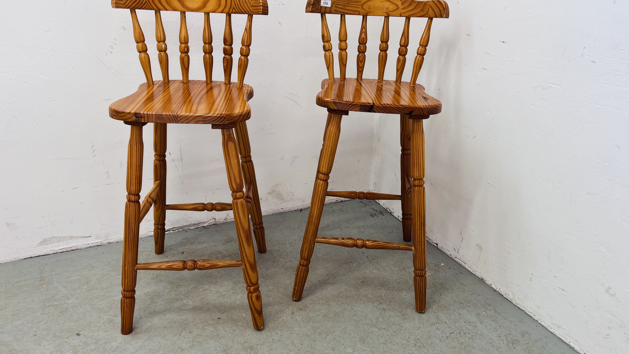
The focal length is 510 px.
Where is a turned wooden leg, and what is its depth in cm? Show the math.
Position in the image: (131, 227)
Edges: (126, 334), (137, 122)
Size in the image = sqrt((137 - 126)^2 + (334 - 122)^2) = 212 px
True size: about 57.0 cm
Distance = focal length * true size / size in the image = 510 * 57.0 / 212 = 137.1 cm
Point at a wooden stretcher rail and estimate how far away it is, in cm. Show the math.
Position in the image: (189, 264)
Edges: (136, 267), (242, 262)
Size in the image = sqrt((242 - 136)^2 + (267 - 262)^2) = 106 px
True size: about 29.9 cm
Distance = focal length * true size / size in the image = 510 * 29.9 / 106 = 143.9 cm
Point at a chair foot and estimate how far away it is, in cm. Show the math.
Position in the image: (256, 306)
Edges: (252, 285), (259, 329)
Size in the image = sqrt((259 - 252)^2 + (329 - 285)^2) = 45 px
True size: about 12.4 cm
Distance = focal length * true size / size in the image = 510 * 12.4 / 45 = 140.5 cm
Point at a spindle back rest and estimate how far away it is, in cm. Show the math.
Position in the image: (191, 6)
Edges: (112, 6), (251, 34)
Size in the image = sqrt((251 - 112)^2 + (34 - 6)^2) = 142 px
True size: about 41.7 cm
Distance = focal length * true size / size in the image = 510 * 41.7 / 142 = 149.8 cm
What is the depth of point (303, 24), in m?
1.924
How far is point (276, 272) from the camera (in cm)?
173.8
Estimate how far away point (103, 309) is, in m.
1.537
